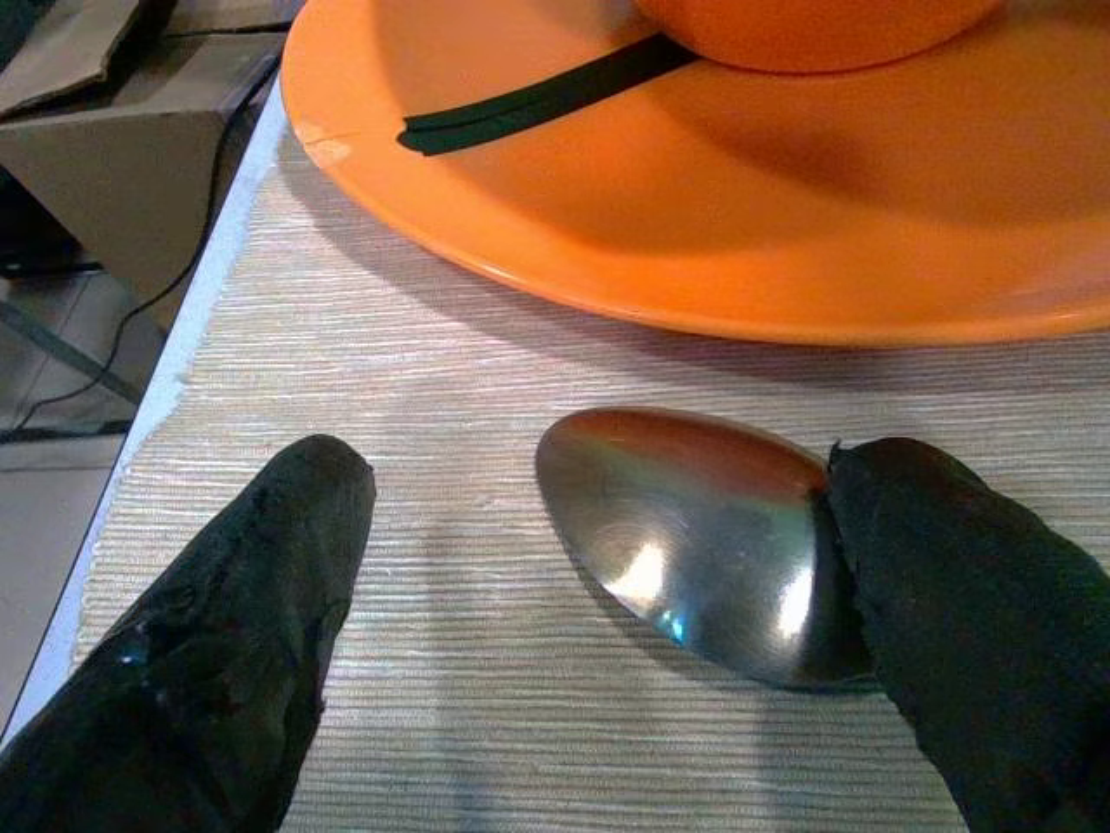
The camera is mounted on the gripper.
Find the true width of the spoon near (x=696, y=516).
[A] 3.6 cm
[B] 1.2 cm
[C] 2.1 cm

A

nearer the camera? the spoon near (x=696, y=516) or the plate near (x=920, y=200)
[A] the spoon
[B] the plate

A

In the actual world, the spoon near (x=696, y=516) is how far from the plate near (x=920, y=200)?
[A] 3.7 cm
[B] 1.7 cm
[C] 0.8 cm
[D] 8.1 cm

D

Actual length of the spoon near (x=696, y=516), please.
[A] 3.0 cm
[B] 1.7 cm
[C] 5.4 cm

C

